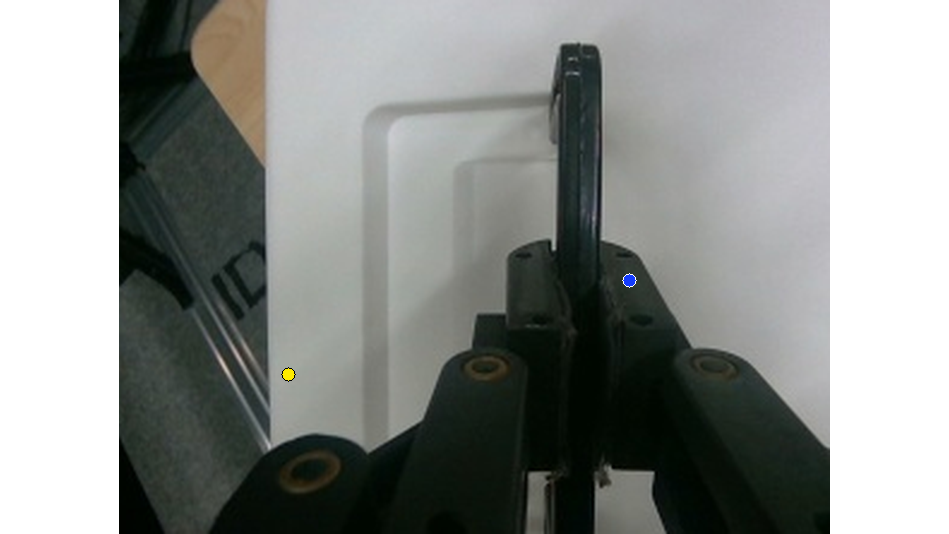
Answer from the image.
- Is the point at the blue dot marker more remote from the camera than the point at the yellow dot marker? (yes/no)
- no
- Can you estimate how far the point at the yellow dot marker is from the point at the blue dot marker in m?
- It comes to 0.147 meters.
